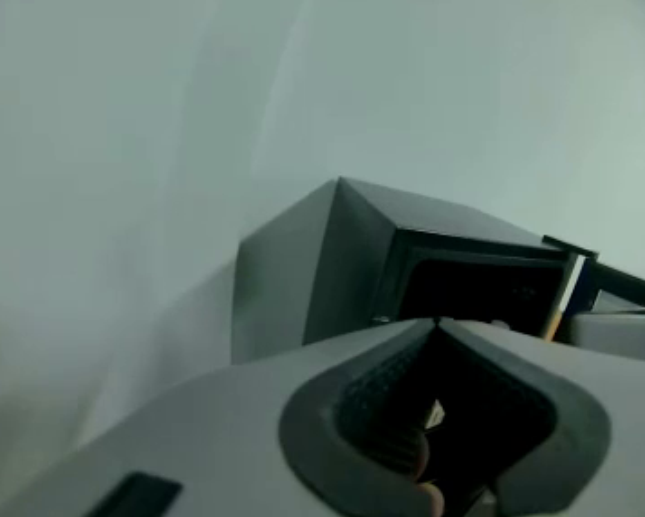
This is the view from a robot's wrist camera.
Prompt: between the surface at (374, 17) and the fridge at (369, 273) which is further from camera
[a] the surface at (374, 17)
[b] the fridge at (369, 273)
Response: [a]

Prompt: Next, the distance between the surface at (602, 118) and the surface at (374, 17).
[a] 1.618 m
[b] 0.937 m
[c] 0.543 m
Response: [b]

Prompt: Given 1 m, is the surface at (351, 58) nearer the camera than that?
[a] No
[b] Yes
Response: [b]

Prompt: Quick one: depth of the surface at (262, 194)?
[a] 0.339 m
[b] 1.041 m
[c] 0.594 m
[d] 1.825 m
Response: [c]

Prompt: Between the surface at (255, 60) and the surface at (300, 230), which is at greater depth?
[a] the surface at (255, 60)
[b] the surface at (300, 230)
Response: [b]

